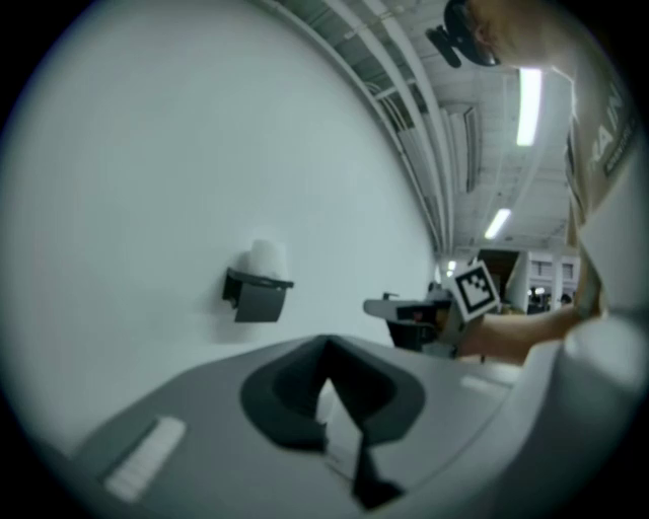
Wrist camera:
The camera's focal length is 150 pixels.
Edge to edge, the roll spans 10.4 cm.
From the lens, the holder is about 36.0 cm away.
